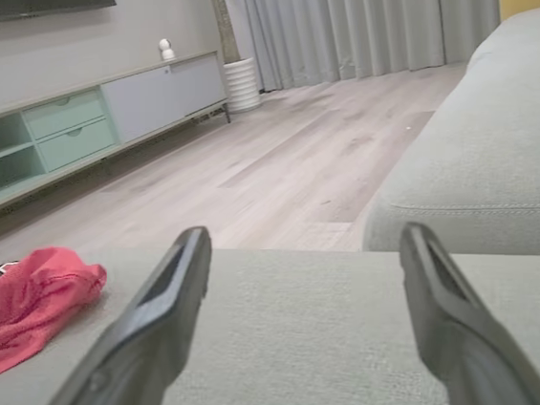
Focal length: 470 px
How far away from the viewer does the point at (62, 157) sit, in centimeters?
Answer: I'd estimate 223.3 centimeters.
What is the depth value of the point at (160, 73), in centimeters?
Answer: I'd estimate 272.1 centimeters.
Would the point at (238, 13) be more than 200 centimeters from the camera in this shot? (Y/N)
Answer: Y
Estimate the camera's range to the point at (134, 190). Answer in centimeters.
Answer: I'd say 222.4 centimeters.
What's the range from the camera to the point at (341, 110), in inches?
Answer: Roughly 110.0 inches.
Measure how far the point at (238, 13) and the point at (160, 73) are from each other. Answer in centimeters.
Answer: It's about 149.0 centimeters.
